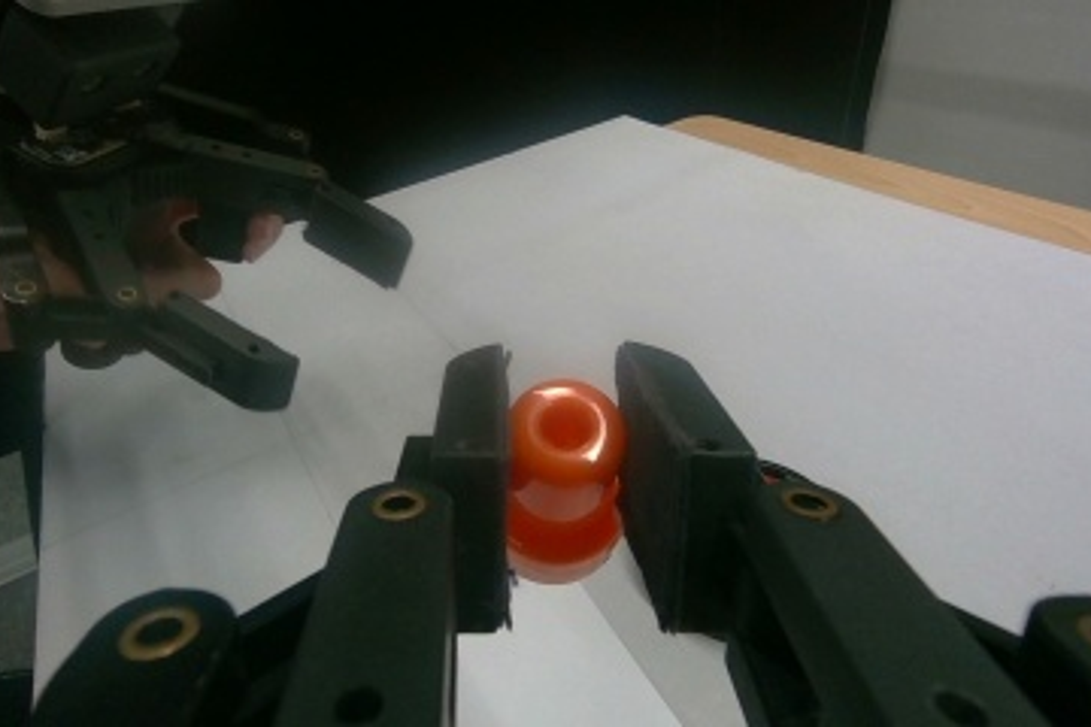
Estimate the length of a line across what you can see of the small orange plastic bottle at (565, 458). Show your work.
Real size ≈ 3.0 cm
Opposite edges: (561, 580), (568, 380)
Size in pixels = √((568 − 561)² + (580 − 380)²) = 200 px
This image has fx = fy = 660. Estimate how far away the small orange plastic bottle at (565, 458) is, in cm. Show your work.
Depth = focal length × real size / size in pixels = 660 × 3.0 / 200 = 9.9 cm
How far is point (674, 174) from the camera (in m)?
0.49
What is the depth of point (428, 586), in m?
0.06
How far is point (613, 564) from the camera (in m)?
0.23
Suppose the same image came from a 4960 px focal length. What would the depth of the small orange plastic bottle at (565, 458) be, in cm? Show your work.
Depth = focal length × real size / size in pixels = 4960 × 3.0 / 200 = 74.4 cm
